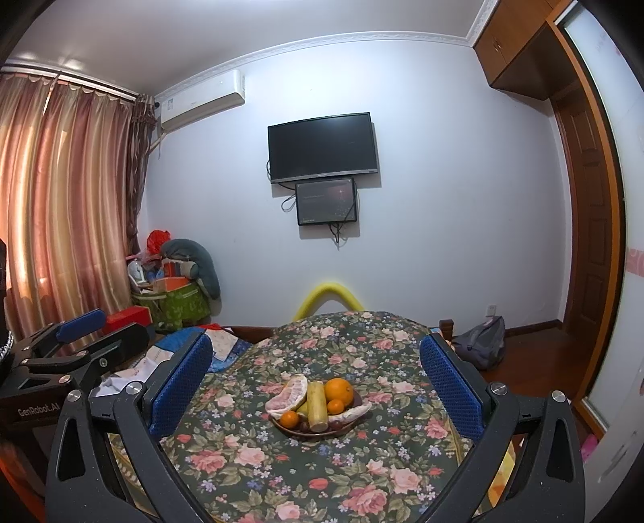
Is the separation between the grey bag seen at (483, 346) and the camera under 0.9 m?
Answer:
no
I'm trying to tell which is farther from the camera, pixel (138, 285) or the yellow-green sugarcane stick seen at (316, 404).
Answer:
pixel (138, 285)
Is the floral-covered table seen at (261, 454) nearer the camera than pixel (351, 244), or is it the reverse?
Answer:
floral-covered table seen at (261, 454)
What's the straight distance from pixel (138, 285) over to the grey bag seen at (483, 346) (m)? Digits only.
Answer:
2.47
What is the Euclidean distance between pixel (347, 73) and the floral-covered table seen at (261, 454) (m)? Digits only.
Answer:
2.12
Okay, how far behind pixel (215, 385) does pixel (247, 309) sit (m)? Digits only.
Answer:
1.35
If I'm looking through this camera, how far away is pixel (347, 73) (m)? Digits only.
Answer:
1.44
distance camera pixel (233, 419)
Measure in m. Digits only.
Answer:
0.43
